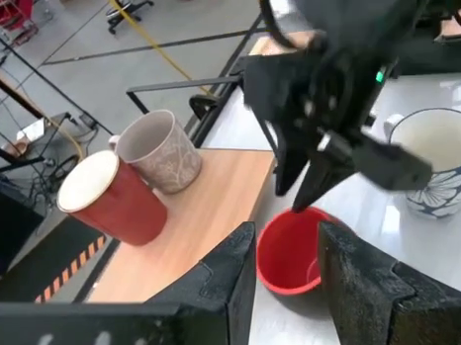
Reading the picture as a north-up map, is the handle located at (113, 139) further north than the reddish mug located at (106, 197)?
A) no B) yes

B

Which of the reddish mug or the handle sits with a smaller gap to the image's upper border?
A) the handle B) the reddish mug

A

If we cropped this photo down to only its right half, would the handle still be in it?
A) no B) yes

A

